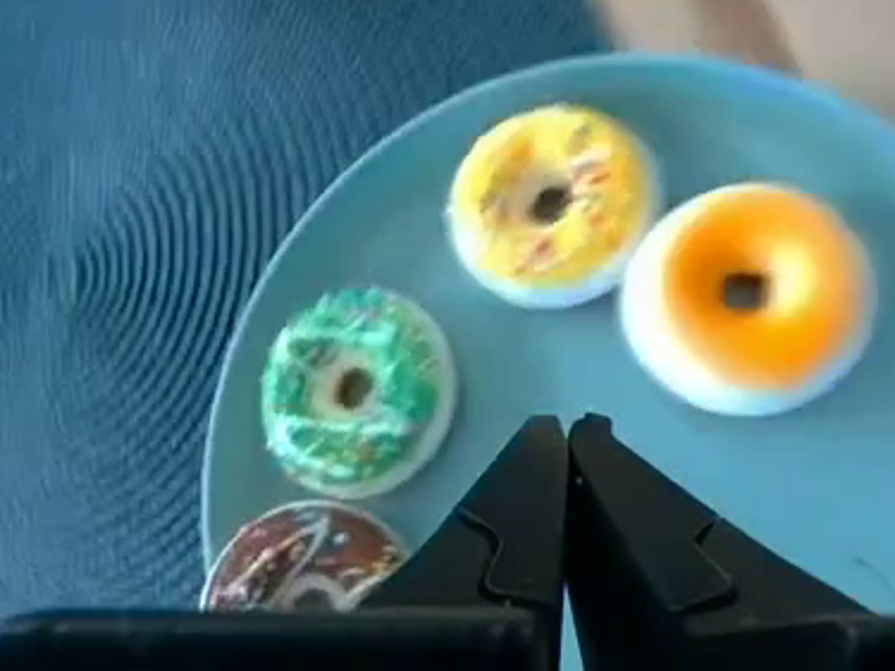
**To get to the yellow donut at pixel column 552, row 201 in this view, which way must the green donut at pixel column 361, row 366 slide, left or right?**
right

**To get to the yellow donut at pixel column 552, row 201, does the green donut at pixel column 361, row 366 need to travel up or down in the frame?**
up

**Say the robot moves its gripper 100 millimetres forward in the direction it's pointing. Would the fingertips end up past where they'd be level with the green donut at pixel column 361, row 366?**
yes

**Determine whether a 51 millimetres forward translation of the gripper leaves the fingertips short of the point level with the yellow donut at pixel column 552, row 201.**
yes

